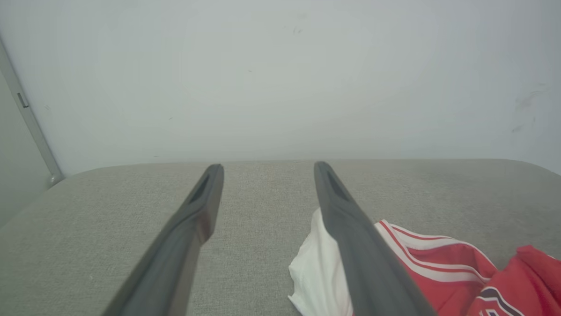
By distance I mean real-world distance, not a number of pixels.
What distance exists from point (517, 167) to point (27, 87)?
3.871 feet

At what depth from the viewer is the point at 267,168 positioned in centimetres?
46.0

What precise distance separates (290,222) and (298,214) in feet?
0.068

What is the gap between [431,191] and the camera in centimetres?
39.9

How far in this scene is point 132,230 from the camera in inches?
11.91

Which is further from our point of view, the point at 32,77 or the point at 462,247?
the point at 32,77

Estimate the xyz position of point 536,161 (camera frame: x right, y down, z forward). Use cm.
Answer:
(92.0, 1.3, 78.4)

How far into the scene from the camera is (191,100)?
0.571 m

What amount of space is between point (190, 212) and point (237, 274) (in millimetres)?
209

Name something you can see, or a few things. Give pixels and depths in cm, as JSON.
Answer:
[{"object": "garment", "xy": [431, 273], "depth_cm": 24.7}]

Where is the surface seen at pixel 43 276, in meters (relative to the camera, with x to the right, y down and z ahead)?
(-0.265, 0.132, 0.242)

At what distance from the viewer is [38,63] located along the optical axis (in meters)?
0.492

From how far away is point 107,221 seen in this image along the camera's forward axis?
0.317 meters

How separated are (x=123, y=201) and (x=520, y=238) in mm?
586

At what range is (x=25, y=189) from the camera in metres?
0.527

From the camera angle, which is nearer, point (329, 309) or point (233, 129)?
point (329, 309)

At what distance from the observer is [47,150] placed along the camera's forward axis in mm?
590
